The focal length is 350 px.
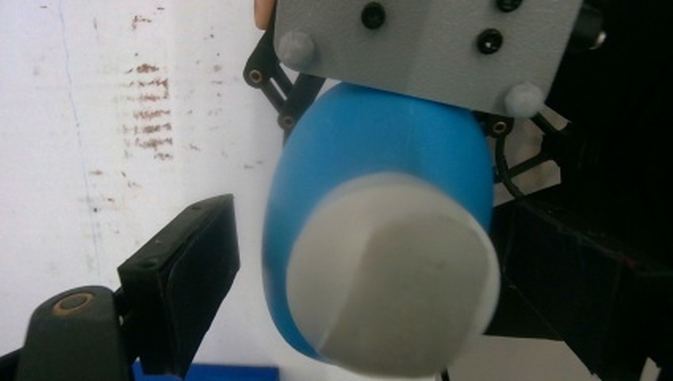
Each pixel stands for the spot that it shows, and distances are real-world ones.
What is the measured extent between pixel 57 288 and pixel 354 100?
32.1cm

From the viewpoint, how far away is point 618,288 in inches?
2.43

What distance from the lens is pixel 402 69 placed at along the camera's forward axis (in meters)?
0.09

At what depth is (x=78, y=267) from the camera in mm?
279

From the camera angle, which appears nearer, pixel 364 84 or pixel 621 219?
pixel 364 84

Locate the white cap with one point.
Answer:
[392,275]

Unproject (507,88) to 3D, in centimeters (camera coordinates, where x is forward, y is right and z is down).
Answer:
(8.4, 4.2, -2.5)

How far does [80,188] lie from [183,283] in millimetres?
256

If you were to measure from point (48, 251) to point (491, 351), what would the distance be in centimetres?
113.9

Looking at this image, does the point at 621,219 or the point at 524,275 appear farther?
the point at 621,219

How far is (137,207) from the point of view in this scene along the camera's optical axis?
0.27 meters

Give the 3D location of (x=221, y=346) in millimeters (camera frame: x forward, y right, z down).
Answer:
(288, -97, 130)

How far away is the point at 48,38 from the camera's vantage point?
0.24 metres

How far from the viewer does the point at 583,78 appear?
1.173 feet

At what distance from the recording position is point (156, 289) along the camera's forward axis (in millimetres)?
64

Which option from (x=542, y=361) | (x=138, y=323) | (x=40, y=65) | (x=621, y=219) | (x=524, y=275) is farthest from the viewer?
(x=542, y=361)

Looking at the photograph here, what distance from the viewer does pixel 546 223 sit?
0.08 meters
